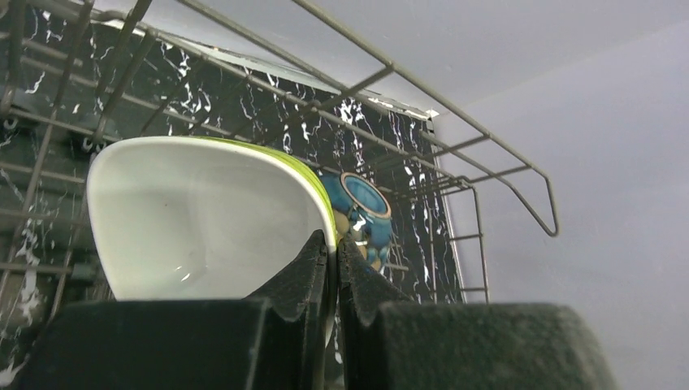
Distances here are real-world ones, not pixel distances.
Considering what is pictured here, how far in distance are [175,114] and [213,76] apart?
0.257 ft

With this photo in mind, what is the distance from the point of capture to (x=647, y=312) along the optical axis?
545mm

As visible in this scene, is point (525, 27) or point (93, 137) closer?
point (93, 137)

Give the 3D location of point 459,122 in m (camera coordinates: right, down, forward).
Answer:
(0.264, -0.166, 0.763)

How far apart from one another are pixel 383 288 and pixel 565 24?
60.1 centimetres

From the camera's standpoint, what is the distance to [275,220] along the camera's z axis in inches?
6.40

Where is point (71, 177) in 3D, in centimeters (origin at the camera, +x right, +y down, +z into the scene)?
(-21.4, -1.7, 27.8)

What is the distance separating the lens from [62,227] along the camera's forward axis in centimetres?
26.6

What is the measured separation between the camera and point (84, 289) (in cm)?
26.7

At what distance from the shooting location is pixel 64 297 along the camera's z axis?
25.8 centimetres

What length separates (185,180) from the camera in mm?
160

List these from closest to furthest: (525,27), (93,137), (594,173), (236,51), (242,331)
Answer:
(242,331), (93,137), (236,51), (525,27), (594,173)

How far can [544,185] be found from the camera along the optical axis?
2.118ft

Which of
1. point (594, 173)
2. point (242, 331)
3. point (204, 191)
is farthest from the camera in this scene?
point (594, 173)

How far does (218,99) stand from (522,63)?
516 mm

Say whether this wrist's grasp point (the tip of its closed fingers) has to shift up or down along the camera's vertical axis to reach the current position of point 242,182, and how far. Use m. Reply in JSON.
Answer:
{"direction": "up", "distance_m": 0.025}

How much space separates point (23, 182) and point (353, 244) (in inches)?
10.73

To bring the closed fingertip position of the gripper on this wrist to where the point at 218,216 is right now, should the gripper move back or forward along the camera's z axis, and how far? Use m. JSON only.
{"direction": "forward", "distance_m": 0.022}

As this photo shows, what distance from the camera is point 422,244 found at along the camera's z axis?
2.034 feet

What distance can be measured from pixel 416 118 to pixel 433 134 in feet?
0.32

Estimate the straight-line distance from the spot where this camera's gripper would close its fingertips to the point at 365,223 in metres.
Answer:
0.16

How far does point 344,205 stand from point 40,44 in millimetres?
283

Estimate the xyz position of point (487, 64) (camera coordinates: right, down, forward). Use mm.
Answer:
(255, -228, 594)

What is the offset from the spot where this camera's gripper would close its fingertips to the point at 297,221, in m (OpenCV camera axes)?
(-0.016, -0.007, 0.007)

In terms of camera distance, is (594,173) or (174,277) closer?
(174,277)

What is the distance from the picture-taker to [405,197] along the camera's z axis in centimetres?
61.2

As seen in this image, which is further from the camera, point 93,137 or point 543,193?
point 543,193
